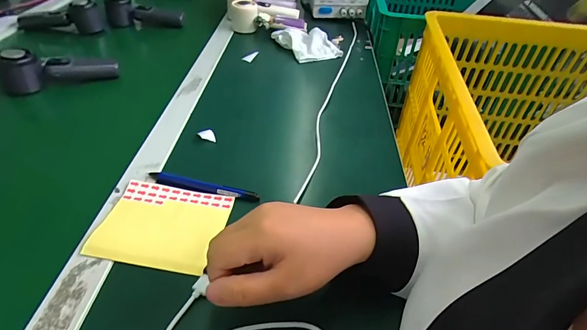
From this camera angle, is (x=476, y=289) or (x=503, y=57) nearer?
(x=476, y=289)

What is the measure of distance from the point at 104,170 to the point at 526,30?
89.6 cm

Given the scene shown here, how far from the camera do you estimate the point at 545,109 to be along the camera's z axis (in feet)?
2.585

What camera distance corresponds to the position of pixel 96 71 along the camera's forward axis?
1.859 feet

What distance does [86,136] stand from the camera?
25.94 inches

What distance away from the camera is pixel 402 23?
2.301ft

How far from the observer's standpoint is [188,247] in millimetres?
341

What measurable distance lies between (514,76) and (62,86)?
0.860 metres

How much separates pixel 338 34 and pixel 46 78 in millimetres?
546

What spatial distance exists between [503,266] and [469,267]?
21 millimetres

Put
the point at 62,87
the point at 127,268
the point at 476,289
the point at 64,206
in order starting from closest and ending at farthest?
the point at 476,289
the point at 127,268
the point at 62,87
the point at 64,206

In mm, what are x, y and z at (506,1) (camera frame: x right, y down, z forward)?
(610, -469, 1001)

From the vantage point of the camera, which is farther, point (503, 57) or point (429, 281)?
point (503, 57)

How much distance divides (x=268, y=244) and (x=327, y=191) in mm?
338

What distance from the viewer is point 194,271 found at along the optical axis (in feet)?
1.056

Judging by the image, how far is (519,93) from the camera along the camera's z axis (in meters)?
0.771

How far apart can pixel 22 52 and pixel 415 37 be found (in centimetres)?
72.0

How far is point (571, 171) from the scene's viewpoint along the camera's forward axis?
8.40 inches

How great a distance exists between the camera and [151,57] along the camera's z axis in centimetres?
83.5

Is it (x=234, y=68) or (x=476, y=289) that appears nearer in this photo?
(x=476, y=289)

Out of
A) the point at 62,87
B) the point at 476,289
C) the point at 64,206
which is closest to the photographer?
the point at 476,289

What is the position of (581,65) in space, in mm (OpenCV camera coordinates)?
(584, -201, 707)

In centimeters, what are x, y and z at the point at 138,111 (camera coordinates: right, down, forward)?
(-37.4, -13.0, 84.3)
